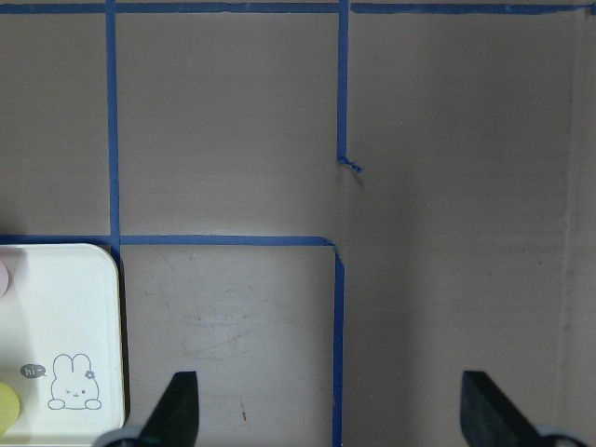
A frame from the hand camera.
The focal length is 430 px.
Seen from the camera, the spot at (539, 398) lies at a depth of 18.5 inches.
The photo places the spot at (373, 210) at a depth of 18.1 inches.
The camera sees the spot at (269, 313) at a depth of 18.4 inches.
